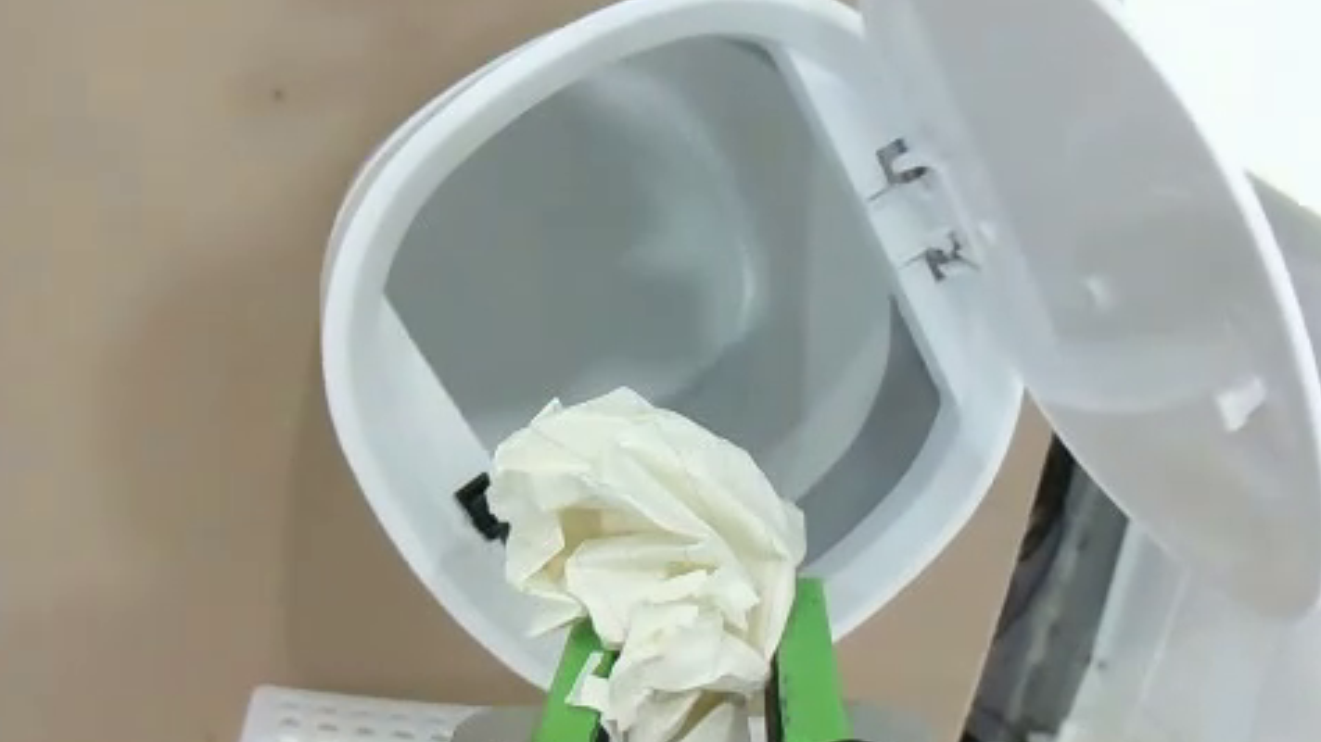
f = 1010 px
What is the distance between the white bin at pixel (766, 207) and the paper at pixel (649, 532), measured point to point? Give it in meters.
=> Somewhere around 0.178 meters.
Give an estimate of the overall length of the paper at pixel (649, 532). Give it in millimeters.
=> Around 47 millimeters long.
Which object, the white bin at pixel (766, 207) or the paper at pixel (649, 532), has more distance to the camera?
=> I think the white bin.
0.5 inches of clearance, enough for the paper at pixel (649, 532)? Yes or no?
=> No
